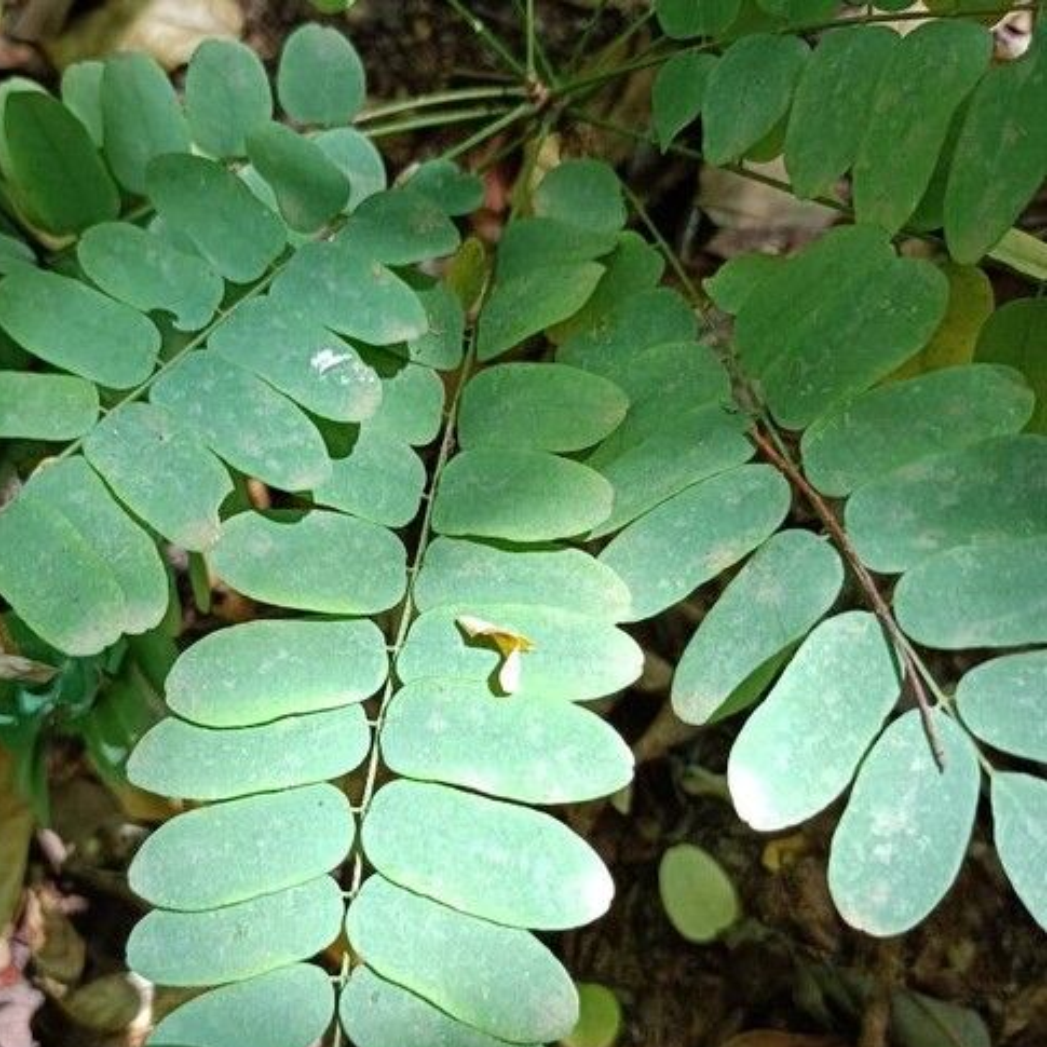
From where this photo was taken, how far away is the green leaflet at [504, 743]? -> 0.246 m
the depth at the vine stem at [378, 743]? -> 0.252 m
At what distance from the camera does pixel [871, 141] appear? -> 0.265 m
How far is the vine stem at [378, 743] located from the green leaflet at [504, 743]? -> 0.016 m
